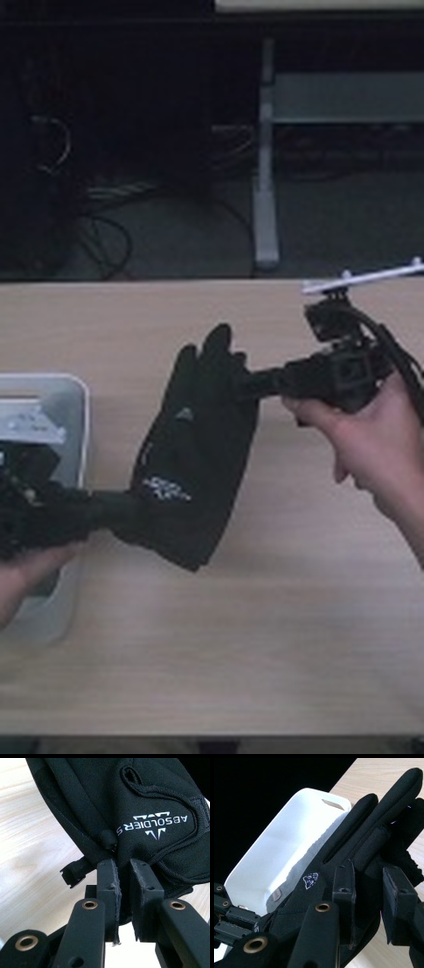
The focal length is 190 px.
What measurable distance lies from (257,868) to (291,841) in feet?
0.321

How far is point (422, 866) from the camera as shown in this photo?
26.9 centimetres

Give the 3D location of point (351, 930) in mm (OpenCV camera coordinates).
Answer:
(13, 27, 75)

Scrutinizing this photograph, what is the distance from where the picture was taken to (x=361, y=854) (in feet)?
0.311

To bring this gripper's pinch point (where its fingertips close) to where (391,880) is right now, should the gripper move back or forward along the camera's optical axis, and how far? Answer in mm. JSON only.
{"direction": "back", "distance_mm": 32}

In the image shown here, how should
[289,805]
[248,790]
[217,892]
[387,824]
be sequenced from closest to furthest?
[387,824]
[217,892]
[289,805]
[248,790]

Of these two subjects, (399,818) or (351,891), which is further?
(399,818)

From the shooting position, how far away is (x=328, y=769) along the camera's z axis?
56.9cm

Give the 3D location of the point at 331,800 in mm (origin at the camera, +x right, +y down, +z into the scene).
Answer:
(24, -114, 347)

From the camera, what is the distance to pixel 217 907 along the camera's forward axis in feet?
0.720

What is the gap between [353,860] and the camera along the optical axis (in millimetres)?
100

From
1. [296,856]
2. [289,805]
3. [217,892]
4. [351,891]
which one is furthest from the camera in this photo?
[296,856]

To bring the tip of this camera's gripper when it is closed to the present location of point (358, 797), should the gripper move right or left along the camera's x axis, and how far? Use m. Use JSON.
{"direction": "right", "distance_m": 0.070}

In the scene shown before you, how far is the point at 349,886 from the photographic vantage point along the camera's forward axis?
0.076 m

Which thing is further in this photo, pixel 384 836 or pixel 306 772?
pixel 306 772

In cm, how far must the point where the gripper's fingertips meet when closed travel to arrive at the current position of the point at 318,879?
3.2

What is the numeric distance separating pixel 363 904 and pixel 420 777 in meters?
0.068

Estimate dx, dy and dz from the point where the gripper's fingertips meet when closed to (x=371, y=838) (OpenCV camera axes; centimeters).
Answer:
(0.0, -1.9, -1.7)

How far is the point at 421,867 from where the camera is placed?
0.269 meters

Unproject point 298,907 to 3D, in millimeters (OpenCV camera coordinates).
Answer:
(-13, 29, 125)

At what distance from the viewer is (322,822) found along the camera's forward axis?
46.5 centimetres

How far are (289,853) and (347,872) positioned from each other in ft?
1.306

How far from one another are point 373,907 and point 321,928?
39mm

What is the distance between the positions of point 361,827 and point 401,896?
5.1 cm

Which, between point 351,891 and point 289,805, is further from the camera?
point 289,805

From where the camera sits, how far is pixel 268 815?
0.611 meters

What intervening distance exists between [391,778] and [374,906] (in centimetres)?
40.5
